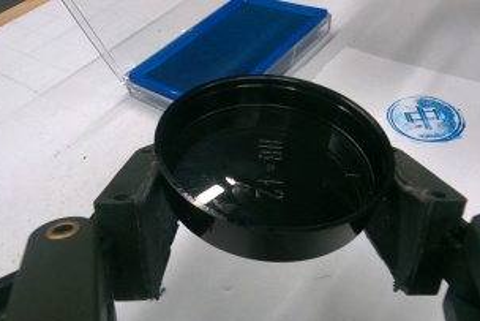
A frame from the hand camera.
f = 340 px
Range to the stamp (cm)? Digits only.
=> 19.8
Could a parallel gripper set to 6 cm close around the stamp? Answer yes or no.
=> yes
